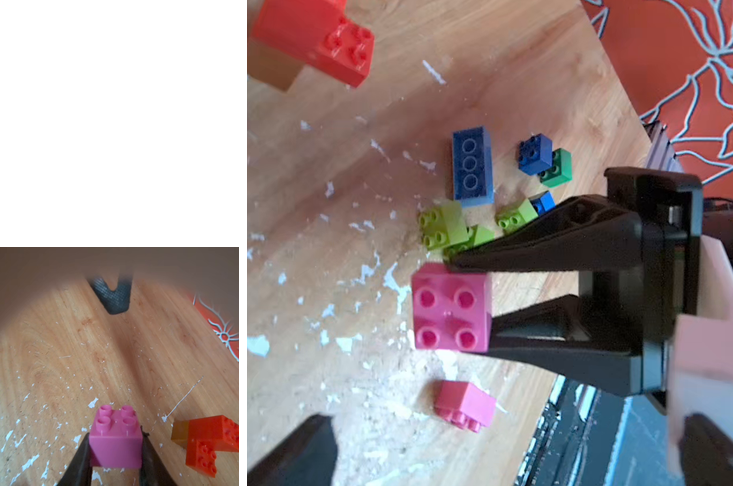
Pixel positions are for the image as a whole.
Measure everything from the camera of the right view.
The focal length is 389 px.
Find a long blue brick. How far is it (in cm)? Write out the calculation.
Location: (472, 166)
Endpoints: (473, 128), (473, 206)
Apparent size = 206 − 128 = 78 px
Real size ≈ 6.9 cm
Distance from the camera = focal length × real size / apparent size = 389 × 6.9 / 78 = 34.4 cm
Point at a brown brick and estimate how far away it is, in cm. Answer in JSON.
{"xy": [268, 62], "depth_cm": 24.0}
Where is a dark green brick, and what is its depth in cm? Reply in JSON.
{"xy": [558, 167], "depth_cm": 43.0}
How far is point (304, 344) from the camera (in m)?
0.24
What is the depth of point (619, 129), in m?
0.63
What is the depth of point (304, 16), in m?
0.21
